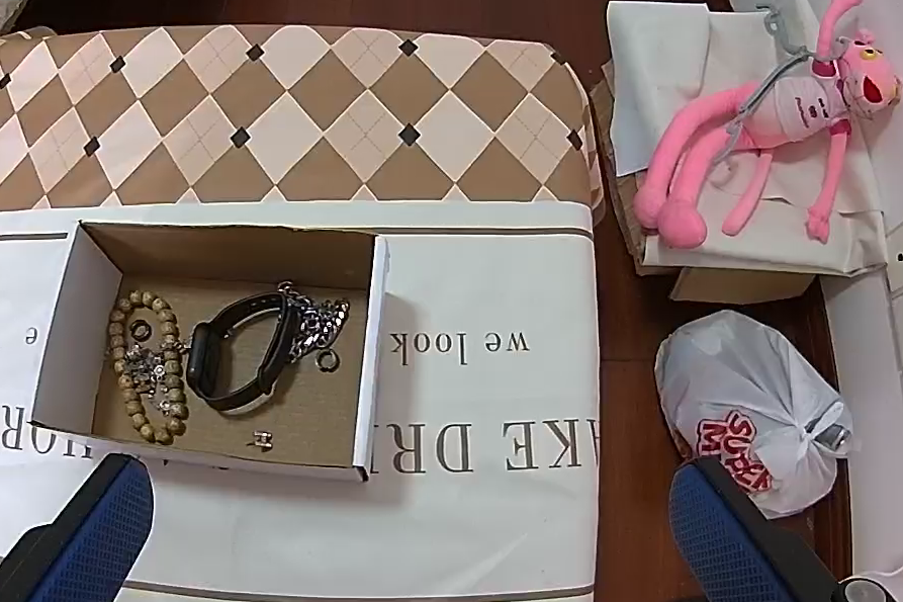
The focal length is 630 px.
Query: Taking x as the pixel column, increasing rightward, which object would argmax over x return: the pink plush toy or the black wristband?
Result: the pink plush toy
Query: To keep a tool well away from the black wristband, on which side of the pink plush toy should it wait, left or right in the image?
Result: right
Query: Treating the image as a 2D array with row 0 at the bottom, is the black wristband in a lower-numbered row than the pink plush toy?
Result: yes
